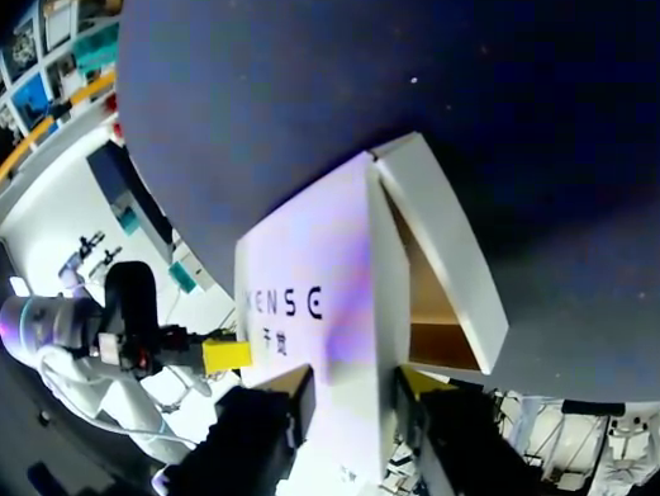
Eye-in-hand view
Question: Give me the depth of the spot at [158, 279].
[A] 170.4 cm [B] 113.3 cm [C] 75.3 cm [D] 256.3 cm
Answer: [D]

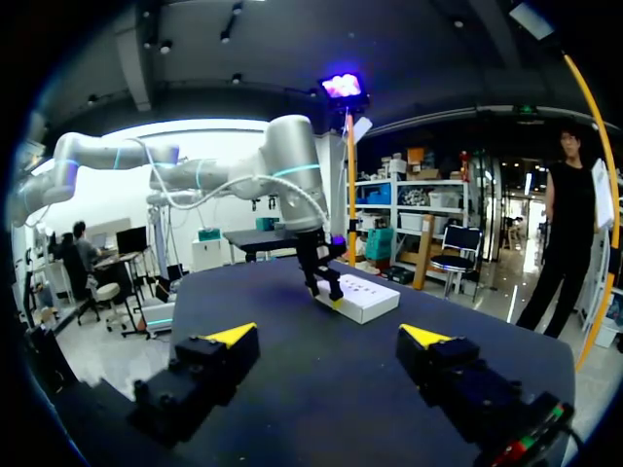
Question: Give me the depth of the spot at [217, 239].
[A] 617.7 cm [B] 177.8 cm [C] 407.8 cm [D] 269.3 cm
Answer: [D]

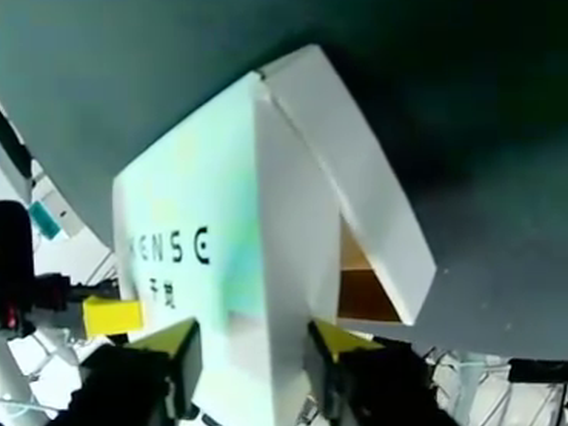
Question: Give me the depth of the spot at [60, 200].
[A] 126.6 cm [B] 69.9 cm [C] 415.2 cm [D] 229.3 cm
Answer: [D]

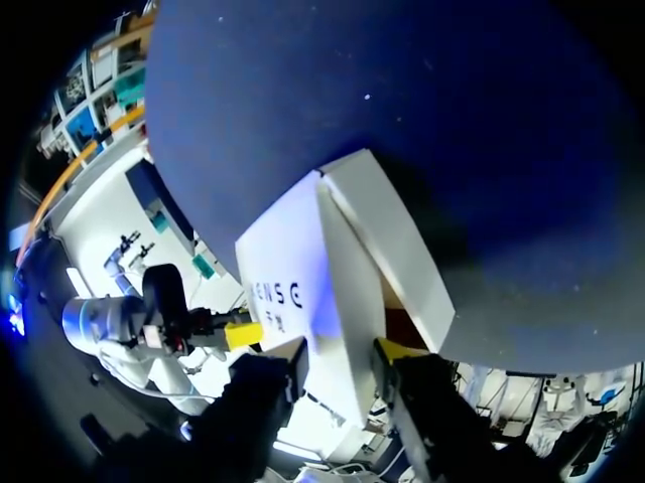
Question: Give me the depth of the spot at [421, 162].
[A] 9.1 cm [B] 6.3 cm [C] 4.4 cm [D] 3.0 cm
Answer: [A]

